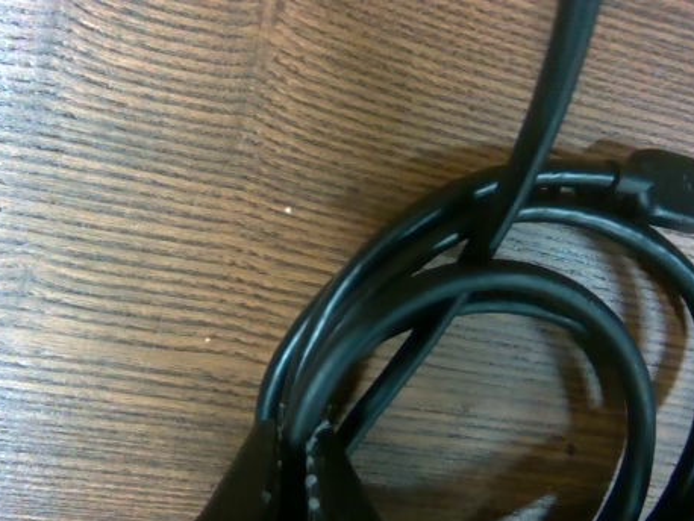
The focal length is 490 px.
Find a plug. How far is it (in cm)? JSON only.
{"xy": [670, 184], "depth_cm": 10.4}
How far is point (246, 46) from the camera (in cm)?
9.5
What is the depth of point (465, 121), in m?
0.10
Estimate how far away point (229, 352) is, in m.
0.11
